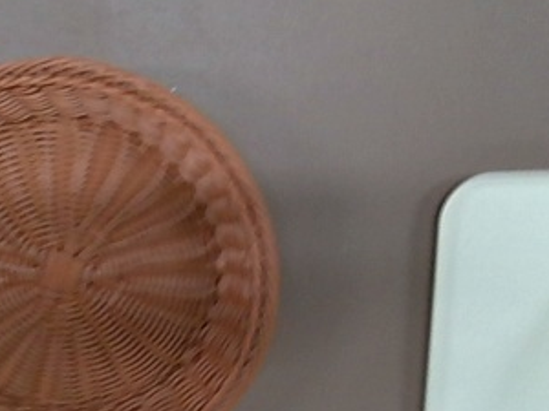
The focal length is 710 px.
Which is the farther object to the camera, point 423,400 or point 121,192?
point 423,400

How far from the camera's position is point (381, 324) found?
549 mm

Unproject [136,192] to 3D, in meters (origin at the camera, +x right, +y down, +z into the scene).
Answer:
(-0.097, -0.009, 0.491)

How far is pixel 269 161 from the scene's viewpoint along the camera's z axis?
1.692 feet

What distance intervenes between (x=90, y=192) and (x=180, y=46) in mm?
117

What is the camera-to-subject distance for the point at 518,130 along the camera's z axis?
1.769 feet

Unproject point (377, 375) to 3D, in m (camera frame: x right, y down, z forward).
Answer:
(0.078, 0.132, 0.555)

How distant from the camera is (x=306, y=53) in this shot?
508 millimetres

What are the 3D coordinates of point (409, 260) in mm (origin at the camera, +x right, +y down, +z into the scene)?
(97, 42, 544)

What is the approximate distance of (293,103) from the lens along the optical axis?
20.16 inches

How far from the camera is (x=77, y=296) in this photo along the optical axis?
0.500 metres

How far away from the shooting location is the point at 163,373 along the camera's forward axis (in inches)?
20.21

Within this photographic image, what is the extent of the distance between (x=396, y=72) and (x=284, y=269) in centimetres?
15.7

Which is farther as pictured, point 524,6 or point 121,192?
point 524,6

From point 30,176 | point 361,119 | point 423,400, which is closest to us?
point 30,176

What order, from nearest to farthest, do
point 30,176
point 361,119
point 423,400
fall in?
point 30,176 < point 361,119 < point 423,400

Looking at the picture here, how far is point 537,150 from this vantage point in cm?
54.3

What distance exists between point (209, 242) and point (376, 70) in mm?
164

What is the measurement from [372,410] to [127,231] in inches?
9.38

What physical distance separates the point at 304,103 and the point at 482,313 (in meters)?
0.207

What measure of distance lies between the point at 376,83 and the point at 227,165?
132mm

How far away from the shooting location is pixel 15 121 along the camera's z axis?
0.468 metres

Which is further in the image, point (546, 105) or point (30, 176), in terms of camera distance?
point (546, 105)
